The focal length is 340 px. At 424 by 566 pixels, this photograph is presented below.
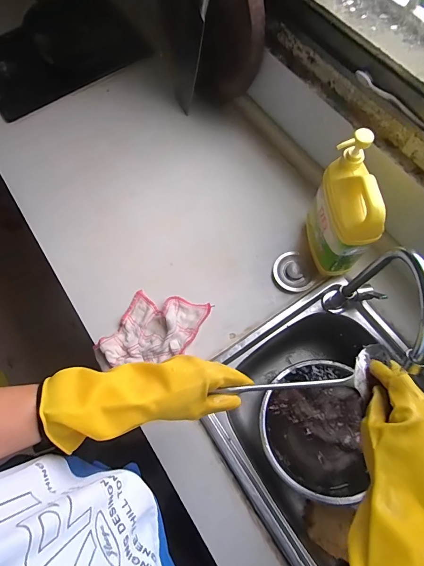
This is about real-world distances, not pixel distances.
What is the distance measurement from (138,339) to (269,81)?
593mm

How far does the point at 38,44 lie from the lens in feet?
2.893

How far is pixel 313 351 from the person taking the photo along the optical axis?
796 millimetres

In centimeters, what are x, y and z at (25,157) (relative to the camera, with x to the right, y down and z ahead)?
(-49.2, -33.2, 90.5)

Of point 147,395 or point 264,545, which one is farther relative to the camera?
point 264,545

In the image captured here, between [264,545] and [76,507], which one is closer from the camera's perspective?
[76,507]

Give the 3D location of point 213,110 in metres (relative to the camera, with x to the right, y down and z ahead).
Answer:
(0.003, -0.414, 0.826)

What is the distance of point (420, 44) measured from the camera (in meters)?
0.642

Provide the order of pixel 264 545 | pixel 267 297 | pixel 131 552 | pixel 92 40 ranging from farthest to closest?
pixel 92 40 > pixel 267 297 > pixel 264 545 > pixel 131 552

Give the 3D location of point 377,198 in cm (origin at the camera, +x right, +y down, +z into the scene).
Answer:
(23.3, -12.0, 48.5)

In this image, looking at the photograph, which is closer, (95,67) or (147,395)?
(147,395)

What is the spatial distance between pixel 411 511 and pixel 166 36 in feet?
3.413

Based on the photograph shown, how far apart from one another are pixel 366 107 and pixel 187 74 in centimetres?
49.9

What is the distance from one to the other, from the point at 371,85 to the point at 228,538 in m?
0.743

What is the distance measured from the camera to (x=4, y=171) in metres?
0.909

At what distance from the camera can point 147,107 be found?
90.0cm

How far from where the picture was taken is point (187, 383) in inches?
15.98

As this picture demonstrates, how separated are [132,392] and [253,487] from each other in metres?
0.303

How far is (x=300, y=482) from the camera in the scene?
2.103ft

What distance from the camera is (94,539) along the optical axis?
304 millimetres

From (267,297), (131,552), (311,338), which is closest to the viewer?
(131,552)

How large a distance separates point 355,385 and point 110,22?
39.00 inches

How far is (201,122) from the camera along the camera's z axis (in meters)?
0.853
